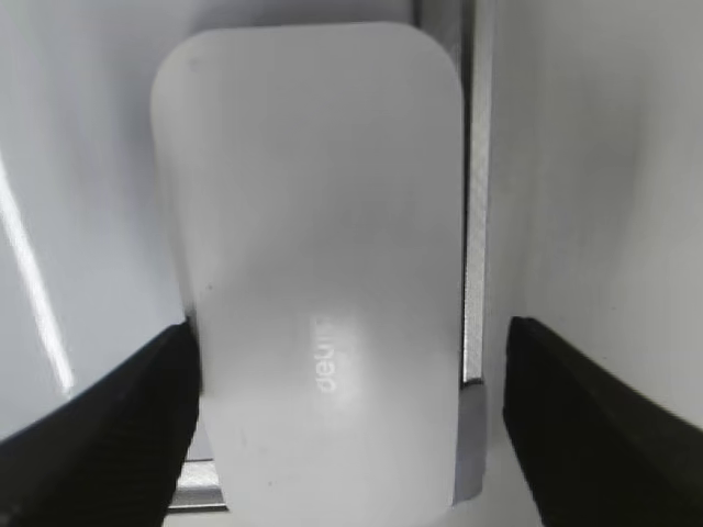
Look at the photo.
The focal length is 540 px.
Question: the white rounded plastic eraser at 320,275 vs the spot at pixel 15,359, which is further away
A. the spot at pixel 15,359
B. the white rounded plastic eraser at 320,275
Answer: A.

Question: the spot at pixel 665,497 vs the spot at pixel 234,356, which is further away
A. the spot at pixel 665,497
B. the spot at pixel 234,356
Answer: B.

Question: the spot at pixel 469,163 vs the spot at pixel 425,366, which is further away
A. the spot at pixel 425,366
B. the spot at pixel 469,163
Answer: B.

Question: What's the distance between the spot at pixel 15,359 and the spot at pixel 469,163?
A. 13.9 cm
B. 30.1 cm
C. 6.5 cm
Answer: A.

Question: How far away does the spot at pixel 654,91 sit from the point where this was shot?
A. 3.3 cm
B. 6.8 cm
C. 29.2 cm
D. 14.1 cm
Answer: D.

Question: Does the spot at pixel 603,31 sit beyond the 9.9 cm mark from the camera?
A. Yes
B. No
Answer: A.

